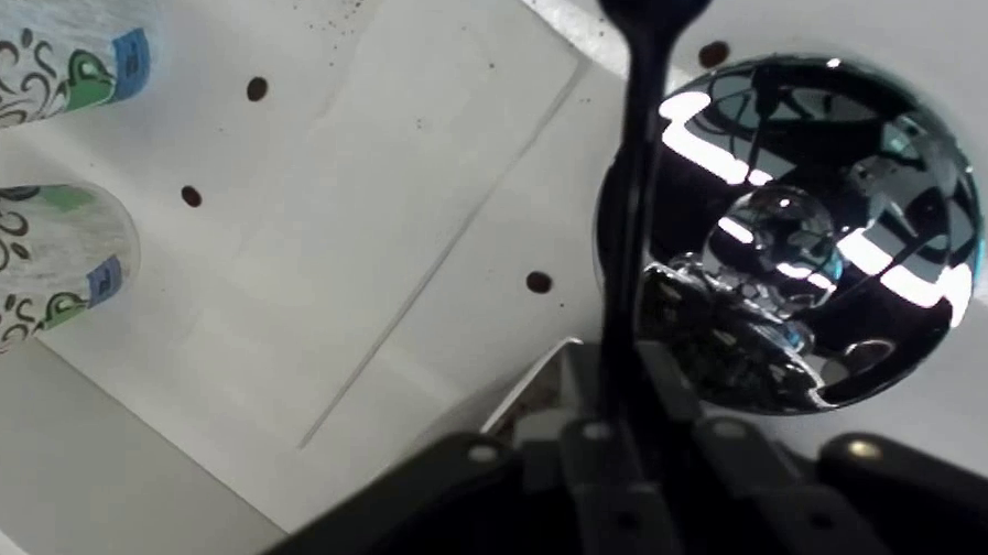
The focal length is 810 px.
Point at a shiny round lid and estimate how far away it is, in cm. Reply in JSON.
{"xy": [815, 253], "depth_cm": 28.0}
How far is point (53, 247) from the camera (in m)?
0.358
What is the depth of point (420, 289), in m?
0.356
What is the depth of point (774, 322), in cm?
29.0
